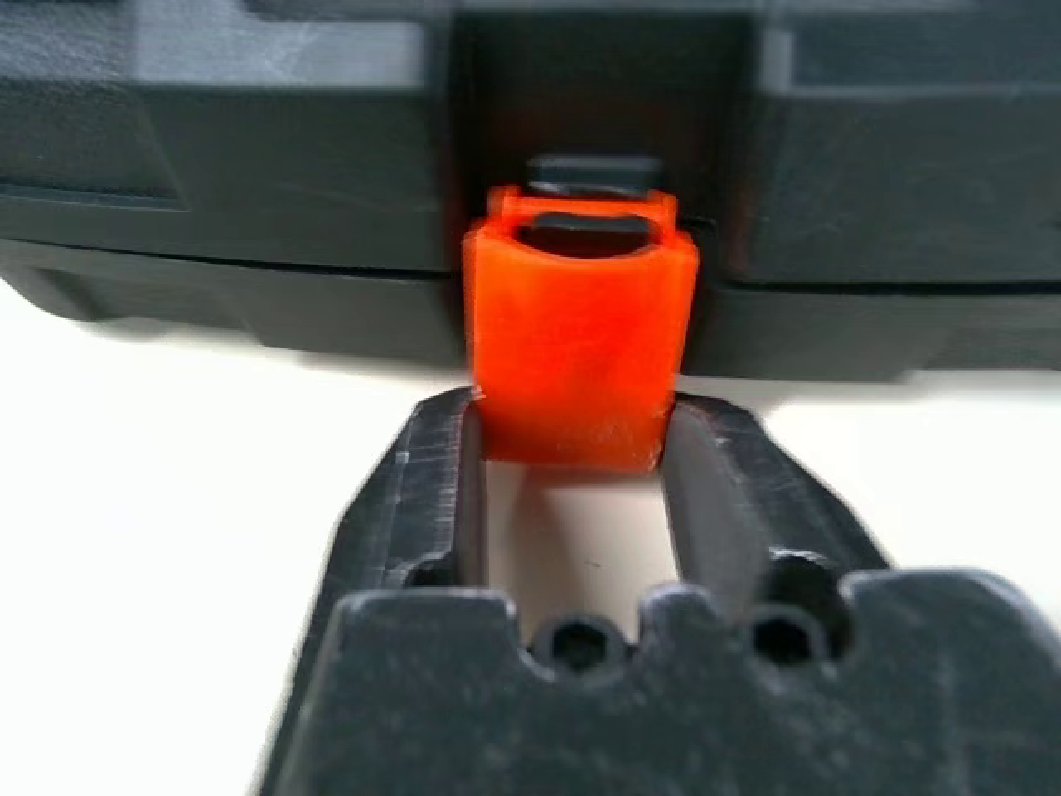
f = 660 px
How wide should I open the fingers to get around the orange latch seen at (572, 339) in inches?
1 inch
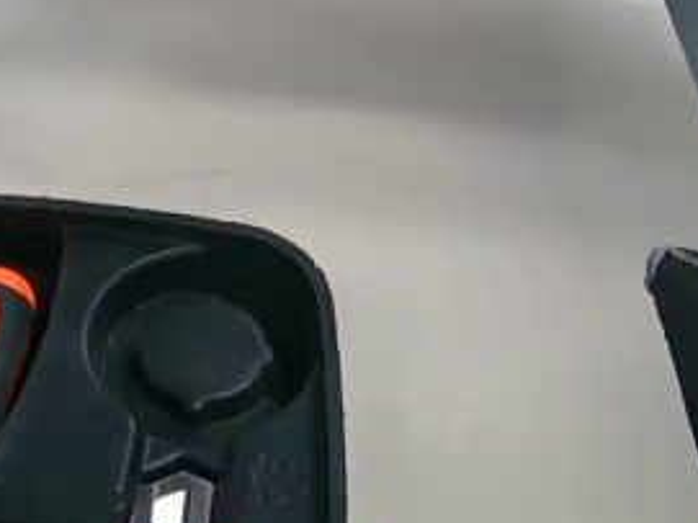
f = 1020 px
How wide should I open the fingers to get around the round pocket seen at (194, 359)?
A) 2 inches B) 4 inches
A)
